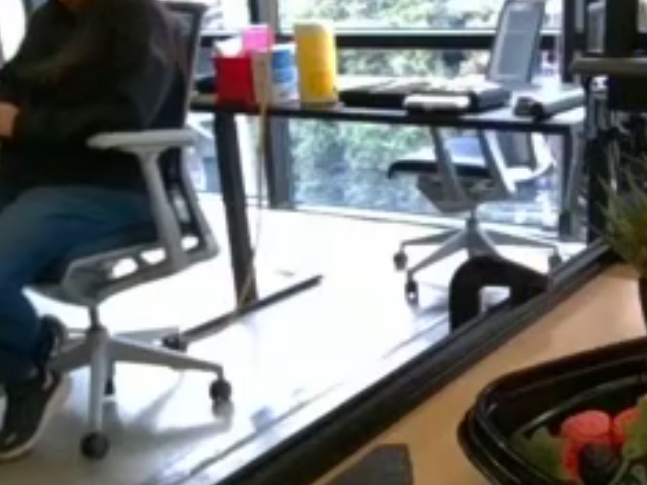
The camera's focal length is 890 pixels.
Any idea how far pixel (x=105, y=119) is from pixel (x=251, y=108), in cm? Just about 52.2 cm.
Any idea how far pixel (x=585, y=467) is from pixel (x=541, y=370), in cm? Just about 6.8 cm.
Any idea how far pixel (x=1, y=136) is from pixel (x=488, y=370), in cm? Just about 193.3 cm.
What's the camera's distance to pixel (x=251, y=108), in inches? Pixel (x=251, y=108) sits about 103.2 in away.
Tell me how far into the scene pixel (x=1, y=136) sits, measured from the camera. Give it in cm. 228.3 cm from the camera.
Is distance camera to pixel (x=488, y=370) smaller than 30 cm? Nope.
